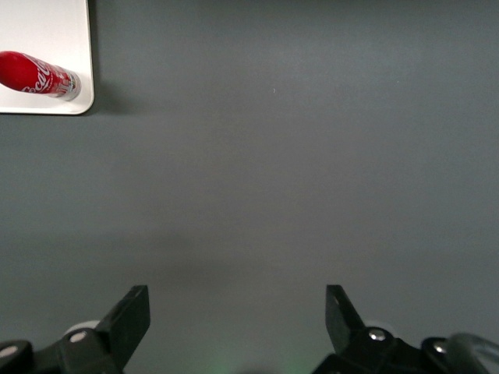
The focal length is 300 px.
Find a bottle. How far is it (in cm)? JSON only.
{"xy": [25, 73], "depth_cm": 37.4}
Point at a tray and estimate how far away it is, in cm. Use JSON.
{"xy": [49, 30], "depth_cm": 50.2}
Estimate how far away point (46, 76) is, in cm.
40.7
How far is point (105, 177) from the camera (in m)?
0.539
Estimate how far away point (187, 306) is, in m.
0.583
